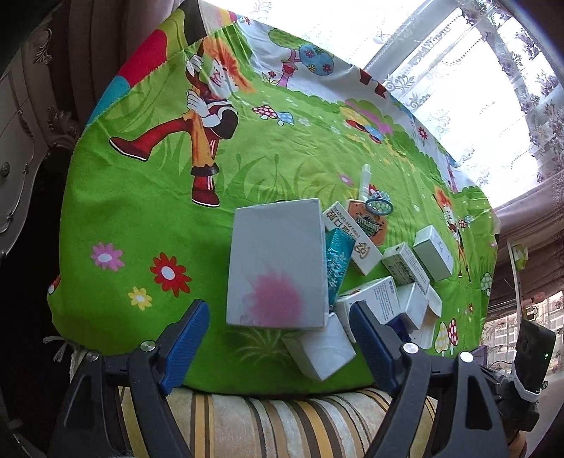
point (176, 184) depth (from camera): 0.173 metres
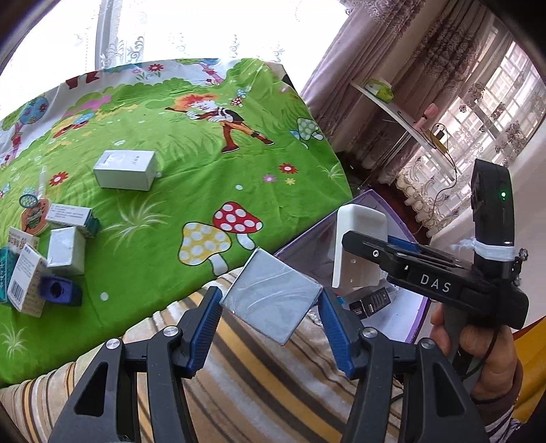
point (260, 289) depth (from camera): 0.110 metres
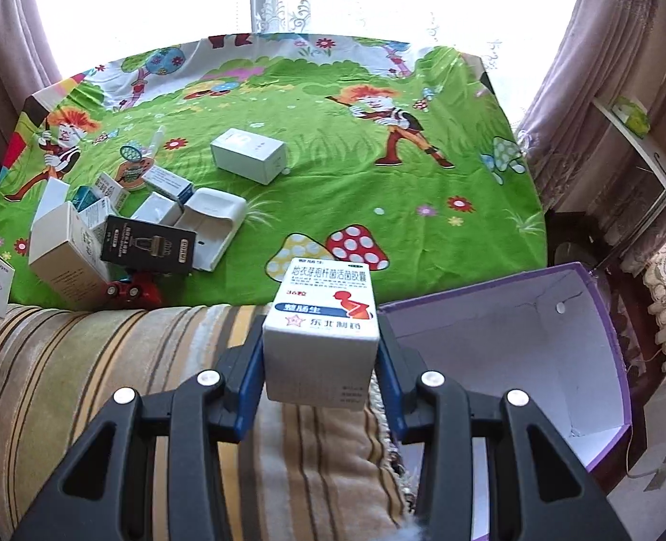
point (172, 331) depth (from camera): 0.172 metres
